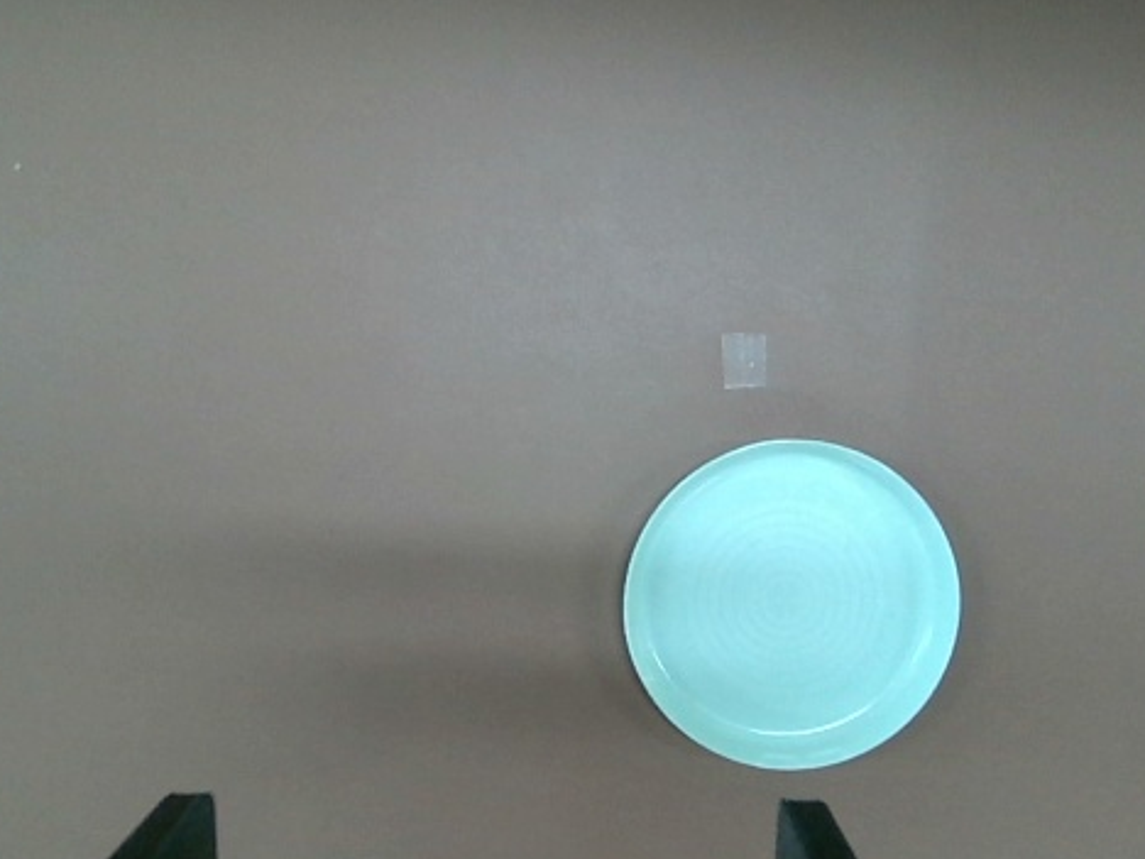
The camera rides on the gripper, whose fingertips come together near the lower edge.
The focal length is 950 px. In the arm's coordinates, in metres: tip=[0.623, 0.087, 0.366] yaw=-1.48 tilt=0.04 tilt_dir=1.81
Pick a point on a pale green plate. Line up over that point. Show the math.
Pale green plate: at (791, 573)
Going straight down, the gripper lands at: (565, 509)
Gap right in the image ≈ 0.126 m
Gap up in the image ≈ -0.039 m
Image right, in the arm's axes = (cos(yaw), sin(yaw)) = (cos(-1.48), sin(-1.48)) = (0.091, -0.996)
Image up, in the arm's axes = (-sin(yaw), cos(yaw)) = (0.996, 0.091)
Move = gap right × image right + gap up × image up = 0.126 × (0.091, -0.996) + (-0.039) × (0.996, 0.091) = (-0.027, -0.129) m
New position = tip + move = (0.623, 0.087) + (-0.027, -0.129) = (0.596, -0.042) m
Length of the move = √((-0.027)² + (-0.129)²) = 0.132 m
Lined up before the move (within 0.02 m)? 0.132 ≥ 0.02, so no
